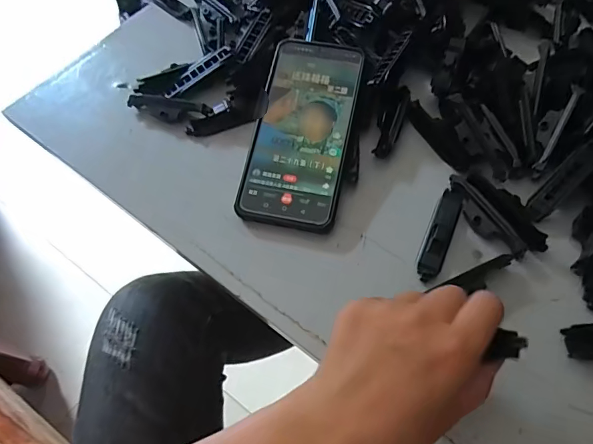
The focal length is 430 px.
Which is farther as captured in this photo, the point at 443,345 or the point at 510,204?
the point at 510,204

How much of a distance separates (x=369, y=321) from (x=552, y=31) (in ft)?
1.26

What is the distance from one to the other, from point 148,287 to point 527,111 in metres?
0.38

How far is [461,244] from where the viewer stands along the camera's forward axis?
33.0 centimetres

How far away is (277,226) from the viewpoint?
34.2 cm

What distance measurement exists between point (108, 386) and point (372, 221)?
26.9 centimetres

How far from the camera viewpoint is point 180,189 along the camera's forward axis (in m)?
0.37

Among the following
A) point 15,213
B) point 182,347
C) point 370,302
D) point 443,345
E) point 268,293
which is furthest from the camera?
point 15,213

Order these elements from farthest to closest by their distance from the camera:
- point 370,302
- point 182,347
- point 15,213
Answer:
point 15,213 > point 182,347 > point 370,302

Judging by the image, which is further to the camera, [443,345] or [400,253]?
[400,253]

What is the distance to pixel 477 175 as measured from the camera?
347 mm

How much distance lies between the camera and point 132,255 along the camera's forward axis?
1.29 metres

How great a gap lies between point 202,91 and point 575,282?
349 mm

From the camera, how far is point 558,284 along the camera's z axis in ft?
1.01

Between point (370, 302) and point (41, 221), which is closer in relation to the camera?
point (370, 302)

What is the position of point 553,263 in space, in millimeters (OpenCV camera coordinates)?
(193, 31, 316)

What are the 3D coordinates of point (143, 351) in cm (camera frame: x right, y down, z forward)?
(-13.6, 11.6, 39.4)

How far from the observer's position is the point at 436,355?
8.13 inches

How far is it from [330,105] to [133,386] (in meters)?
0.29

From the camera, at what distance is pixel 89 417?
38.7 cm

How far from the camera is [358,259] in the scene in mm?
331

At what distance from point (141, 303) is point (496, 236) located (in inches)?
12.45

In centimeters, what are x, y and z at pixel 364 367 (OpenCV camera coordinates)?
(3.5, 7.3, 21.8)
